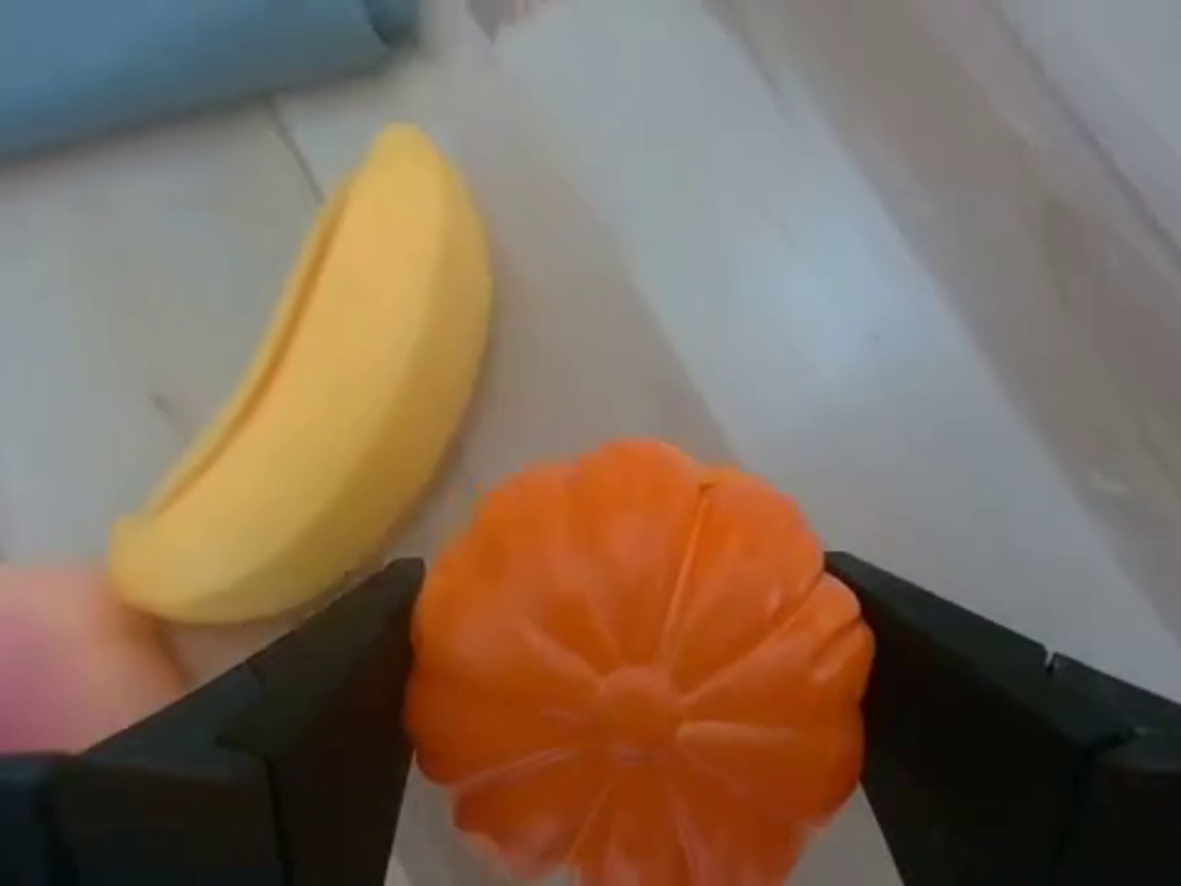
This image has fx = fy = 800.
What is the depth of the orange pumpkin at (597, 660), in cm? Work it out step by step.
Actual size ≈ 4.9 cm
Edges: (417, 646), (863, 682)
Size in pixels = √((863 - 417)² + (682 - 646)²) = 447 px
Distance from the camera = focal length × actual size / size in pixels = 800 × 4.9 / 447 = 8.8 cm
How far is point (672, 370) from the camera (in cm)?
14.3
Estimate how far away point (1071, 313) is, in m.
0.132
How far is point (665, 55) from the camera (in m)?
0.150
